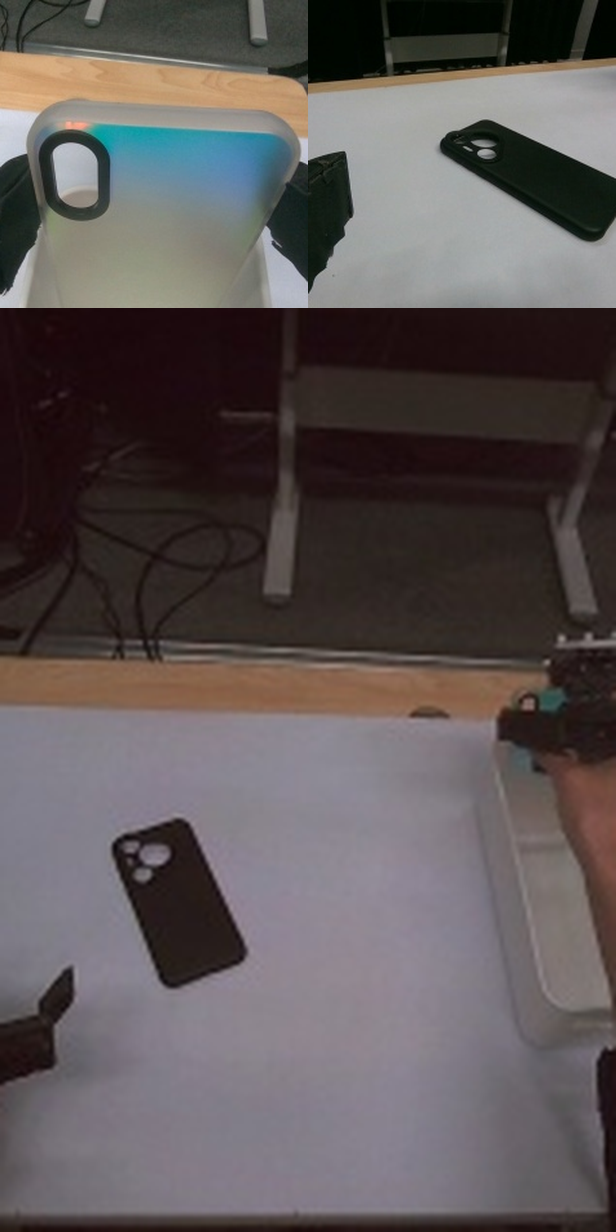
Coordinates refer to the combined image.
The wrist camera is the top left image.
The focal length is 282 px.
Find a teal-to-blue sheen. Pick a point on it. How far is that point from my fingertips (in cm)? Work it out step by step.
Where the fingertips would meet: pixel (144, 171), depth ≈ 11.2 cm
Teal-to-blue sheen: pixel (191, 154), depth ≈ 6.9 cm
Ahead = object depth − fingertip depth = 6.9 − 11.2 = -4.3 cm
Right of the fingertips ≈ 0.8 cm
Down from the fingertips ≈ -0.7 cm
Distance = √(ahead² + right² + down²) = √((-4.3)² + 0.8² + (-0.7)²) = 4.4 cm
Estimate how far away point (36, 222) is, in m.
0.08
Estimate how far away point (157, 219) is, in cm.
8.0
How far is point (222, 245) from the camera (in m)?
0.09
